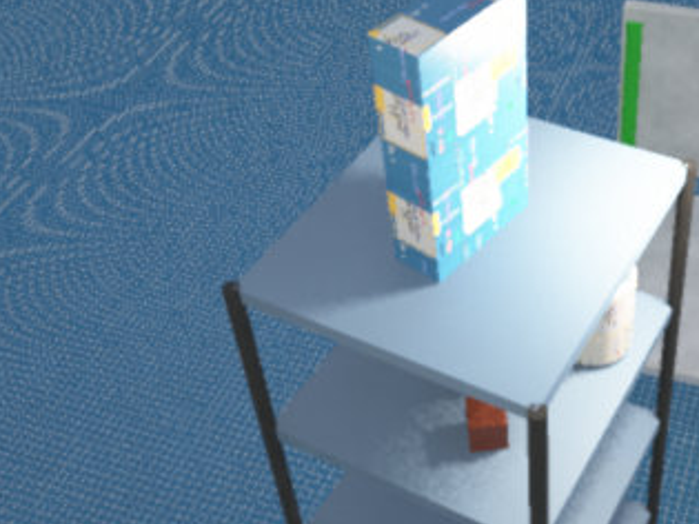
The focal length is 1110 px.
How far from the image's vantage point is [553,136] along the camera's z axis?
82.8cm

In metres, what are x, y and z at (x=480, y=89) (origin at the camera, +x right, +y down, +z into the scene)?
(0.079, -0.105, 0.666)

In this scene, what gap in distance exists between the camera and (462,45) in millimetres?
633

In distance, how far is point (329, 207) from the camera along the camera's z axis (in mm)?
800

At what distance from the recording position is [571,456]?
2.627 ft

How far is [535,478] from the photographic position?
2.249 ft

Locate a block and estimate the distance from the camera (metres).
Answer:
[487,427], 0.795 metres

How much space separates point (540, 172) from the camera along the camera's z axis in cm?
80.0

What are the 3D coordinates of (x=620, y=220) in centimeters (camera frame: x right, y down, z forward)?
(18.8, -2.8, 75.3)

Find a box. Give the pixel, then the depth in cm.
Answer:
(453, 118), 65.9 cm

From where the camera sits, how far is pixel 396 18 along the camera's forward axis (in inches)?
25.04

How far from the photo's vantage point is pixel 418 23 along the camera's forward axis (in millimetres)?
630
